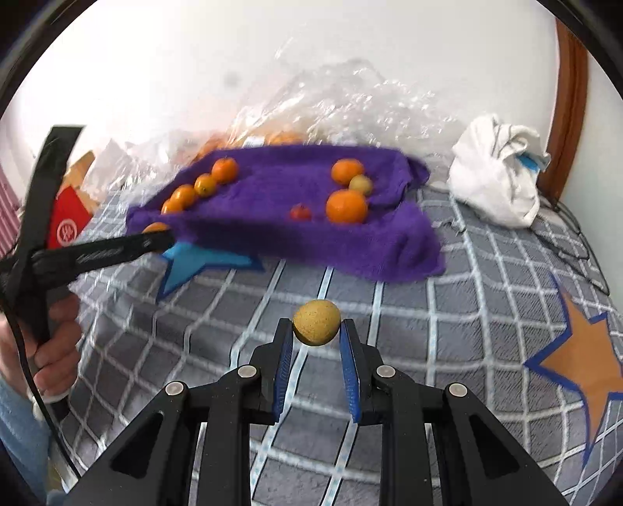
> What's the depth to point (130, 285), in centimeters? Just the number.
20.6
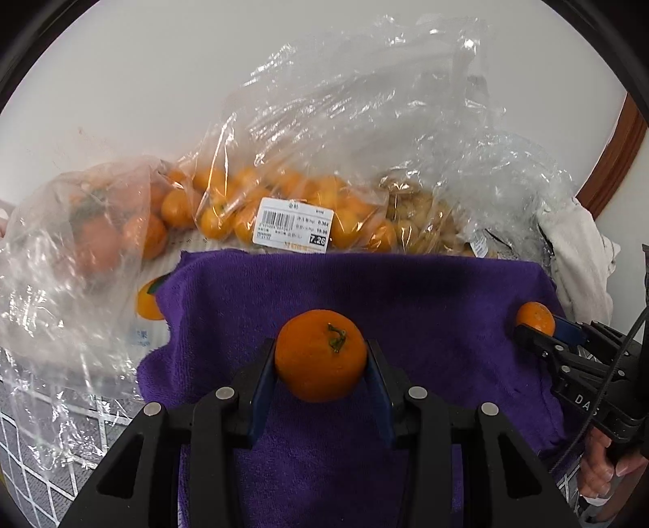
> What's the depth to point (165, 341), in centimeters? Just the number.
13.8
